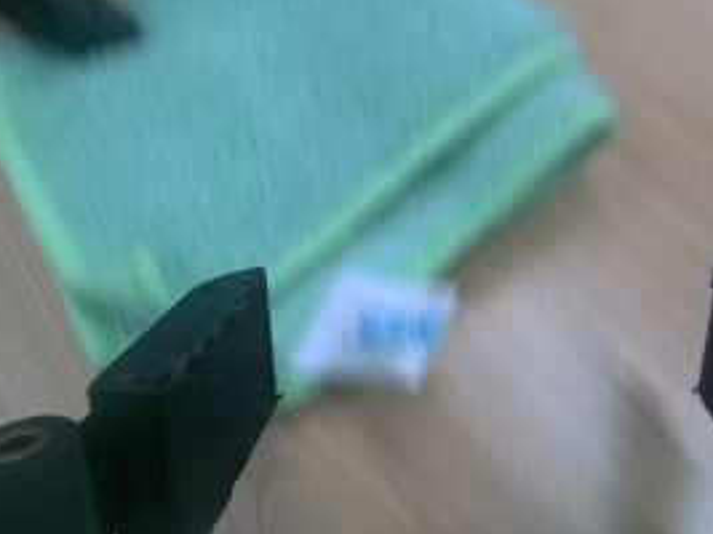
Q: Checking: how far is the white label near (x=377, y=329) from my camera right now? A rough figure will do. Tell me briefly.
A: Estimated at 122 mm.
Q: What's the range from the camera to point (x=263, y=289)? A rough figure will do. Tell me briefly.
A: The camera is 88 mm from point (x=263, y=289).
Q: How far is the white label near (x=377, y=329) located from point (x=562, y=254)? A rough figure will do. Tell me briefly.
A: Just about 47 mm.
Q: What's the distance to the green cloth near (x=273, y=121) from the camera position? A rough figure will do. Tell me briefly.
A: About 155 mm from the camera.
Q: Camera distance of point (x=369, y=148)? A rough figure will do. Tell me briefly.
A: Estimated at 144 mm.
